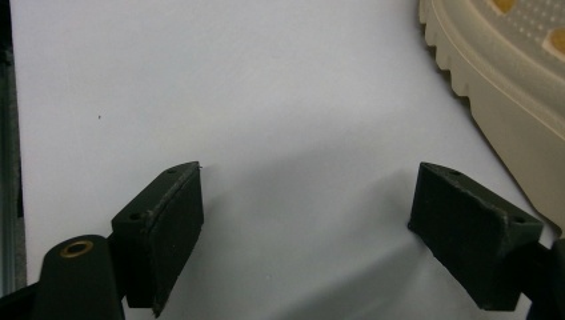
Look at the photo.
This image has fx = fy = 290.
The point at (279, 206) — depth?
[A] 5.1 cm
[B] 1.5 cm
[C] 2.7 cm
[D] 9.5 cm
D
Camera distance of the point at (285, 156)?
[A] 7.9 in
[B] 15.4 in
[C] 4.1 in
C
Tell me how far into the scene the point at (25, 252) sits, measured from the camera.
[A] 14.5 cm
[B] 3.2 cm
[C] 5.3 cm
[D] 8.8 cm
D
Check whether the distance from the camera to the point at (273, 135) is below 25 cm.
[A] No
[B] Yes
B
